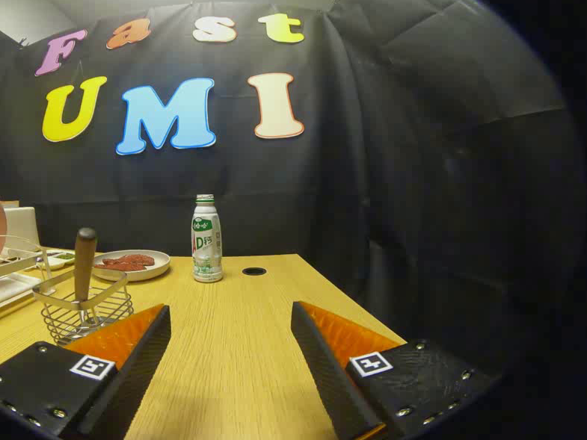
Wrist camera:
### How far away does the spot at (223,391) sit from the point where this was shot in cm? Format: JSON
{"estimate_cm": 15.0}

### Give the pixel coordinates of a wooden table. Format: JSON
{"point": [233, 380]}

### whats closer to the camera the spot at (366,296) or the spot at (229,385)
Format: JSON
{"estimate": "spot at (229,385)"}

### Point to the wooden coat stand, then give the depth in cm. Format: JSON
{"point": null, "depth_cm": null}

